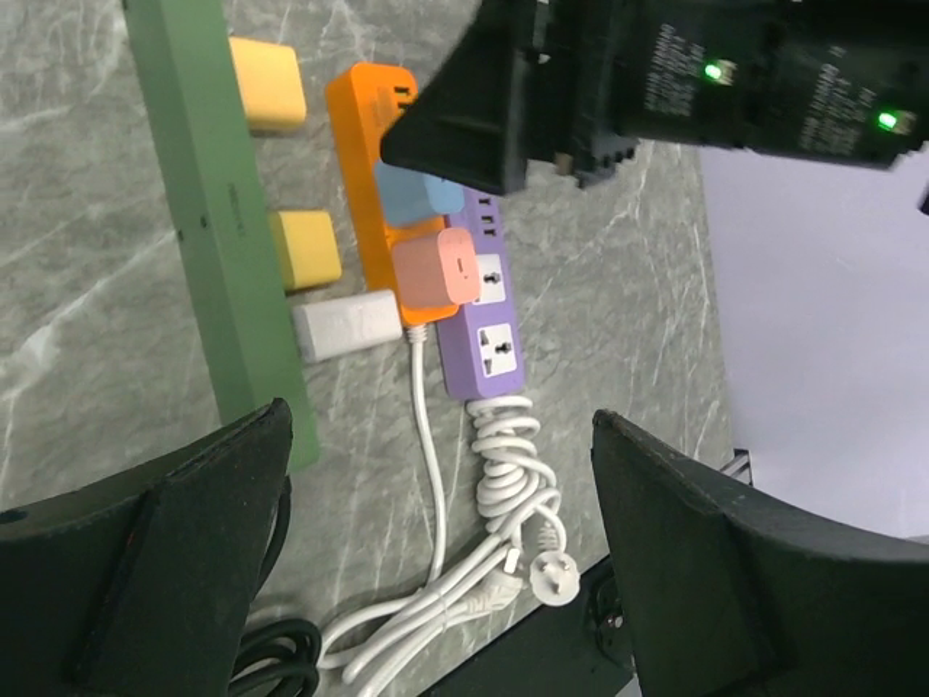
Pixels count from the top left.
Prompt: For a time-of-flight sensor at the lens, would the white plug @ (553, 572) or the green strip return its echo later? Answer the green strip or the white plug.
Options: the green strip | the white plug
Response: the white plug

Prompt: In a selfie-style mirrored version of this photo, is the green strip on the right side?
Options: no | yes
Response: yes

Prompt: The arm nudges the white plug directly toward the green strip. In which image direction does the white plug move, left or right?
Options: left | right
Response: left

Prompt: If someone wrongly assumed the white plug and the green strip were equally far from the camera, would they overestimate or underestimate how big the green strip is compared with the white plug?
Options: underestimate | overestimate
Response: overestimate

